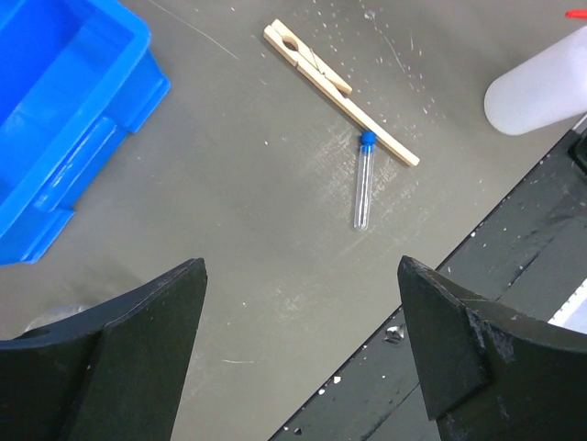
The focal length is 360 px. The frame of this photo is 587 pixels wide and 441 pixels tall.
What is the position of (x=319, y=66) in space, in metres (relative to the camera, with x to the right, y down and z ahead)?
(0.019, -0.134, 0.311)

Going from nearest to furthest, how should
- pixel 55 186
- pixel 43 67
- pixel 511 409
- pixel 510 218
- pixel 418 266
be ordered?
pixel 511 409 → pixel 418 266 → pixel 55 186 → pixel 43 67 → pixel 510 218

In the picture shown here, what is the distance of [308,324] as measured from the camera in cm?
32.0

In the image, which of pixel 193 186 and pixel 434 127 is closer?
pixel 193 186

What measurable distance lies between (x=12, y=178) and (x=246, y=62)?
21.5 cm

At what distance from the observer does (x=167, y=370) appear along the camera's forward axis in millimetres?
107

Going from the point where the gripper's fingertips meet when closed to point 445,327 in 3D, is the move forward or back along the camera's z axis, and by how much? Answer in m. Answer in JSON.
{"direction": "back", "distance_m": 0.051}

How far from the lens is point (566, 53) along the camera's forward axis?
25.4 centimetres

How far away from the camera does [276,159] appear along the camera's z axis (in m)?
0.319

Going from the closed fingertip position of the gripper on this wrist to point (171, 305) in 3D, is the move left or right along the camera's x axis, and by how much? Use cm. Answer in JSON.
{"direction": "left", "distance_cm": 4.0}

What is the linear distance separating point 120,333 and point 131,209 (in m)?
0.246

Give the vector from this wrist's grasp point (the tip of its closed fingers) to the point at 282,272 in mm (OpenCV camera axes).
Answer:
(-15, 26, 169)

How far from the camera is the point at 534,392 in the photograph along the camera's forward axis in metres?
0.061

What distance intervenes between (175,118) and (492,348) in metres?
0.299

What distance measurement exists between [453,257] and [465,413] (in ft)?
0.894

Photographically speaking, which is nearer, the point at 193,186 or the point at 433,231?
the point at 193,186

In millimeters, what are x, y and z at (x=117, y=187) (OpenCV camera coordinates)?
(-153, -28, 301)

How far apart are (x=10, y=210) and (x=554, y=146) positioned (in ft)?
1.498

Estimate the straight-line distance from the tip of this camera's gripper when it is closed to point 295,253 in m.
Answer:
0.171

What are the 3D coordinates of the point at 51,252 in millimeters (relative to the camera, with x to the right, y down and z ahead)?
(-204, 26, 294)

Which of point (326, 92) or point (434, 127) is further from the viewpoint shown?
point (434, 127)

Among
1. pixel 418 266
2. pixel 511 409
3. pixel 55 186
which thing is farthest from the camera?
pixel 55 186

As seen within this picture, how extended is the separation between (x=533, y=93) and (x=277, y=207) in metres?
0.230

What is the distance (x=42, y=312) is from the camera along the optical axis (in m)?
0.292

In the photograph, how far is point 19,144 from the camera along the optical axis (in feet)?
0.942

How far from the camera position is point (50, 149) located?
0.217 meters

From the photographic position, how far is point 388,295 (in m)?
0.330
